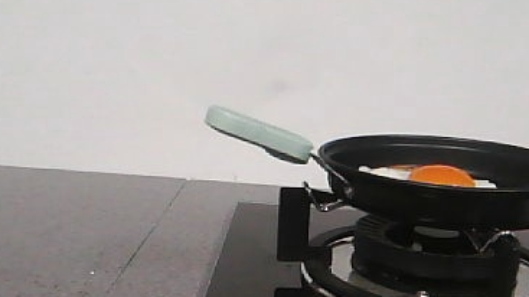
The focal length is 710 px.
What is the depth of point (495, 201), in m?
0.38
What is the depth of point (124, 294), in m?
0.43
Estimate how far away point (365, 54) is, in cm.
70.3
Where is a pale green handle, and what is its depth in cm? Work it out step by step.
Position in the image: (260, 133)
Edges: (205, 115), (311, 155)
Size in the image = √((311 - 205)² + (155 - 115)²) = 113 px
Physical size ≈ 6.6 cm
Depth = focal length × physical size / size in the image = 710 × 6.6 / 113 = 41.5 cm
